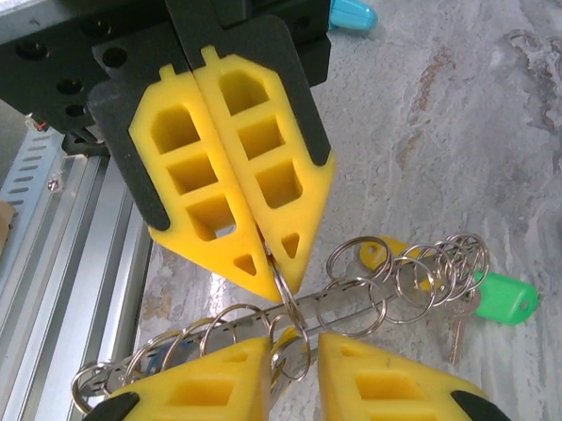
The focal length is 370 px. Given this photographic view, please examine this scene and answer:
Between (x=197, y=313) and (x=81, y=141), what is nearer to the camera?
(x=197, y=313)

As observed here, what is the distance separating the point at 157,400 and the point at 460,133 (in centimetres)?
24.4

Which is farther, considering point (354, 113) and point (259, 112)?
point (354, 113)

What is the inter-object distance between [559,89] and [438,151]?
0.325 feet

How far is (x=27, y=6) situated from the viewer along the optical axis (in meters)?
0.092

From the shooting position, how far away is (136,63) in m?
0.094

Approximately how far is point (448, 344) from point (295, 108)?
149mm

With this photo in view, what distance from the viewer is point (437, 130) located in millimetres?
247

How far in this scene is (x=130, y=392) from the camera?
0.216ft

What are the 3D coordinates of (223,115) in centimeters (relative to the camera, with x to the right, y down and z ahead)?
(-1.4, -2.4, 9.2)

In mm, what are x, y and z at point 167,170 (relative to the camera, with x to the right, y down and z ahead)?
(-28, -10, 91)

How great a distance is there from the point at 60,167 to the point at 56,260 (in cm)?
8.6

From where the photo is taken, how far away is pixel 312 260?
0.216 m

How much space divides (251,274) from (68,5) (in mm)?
81

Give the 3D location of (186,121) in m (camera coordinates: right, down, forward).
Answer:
(-0.024, -0.023, 0.095)

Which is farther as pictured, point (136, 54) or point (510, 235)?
point (510, 235)

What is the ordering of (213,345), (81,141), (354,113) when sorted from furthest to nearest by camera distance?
(81,141) → (354,113) → (213,345)

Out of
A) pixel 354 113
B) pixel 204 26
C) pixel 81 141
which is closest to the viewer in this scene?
pixel 204 26

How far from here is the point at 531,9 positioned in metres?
0.292

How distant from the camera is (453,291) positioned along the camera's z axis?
149 mm

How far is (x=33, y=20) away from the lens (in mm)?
90

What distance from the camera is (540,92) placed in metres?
0.247

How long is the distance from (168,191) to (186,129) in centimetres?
1.8
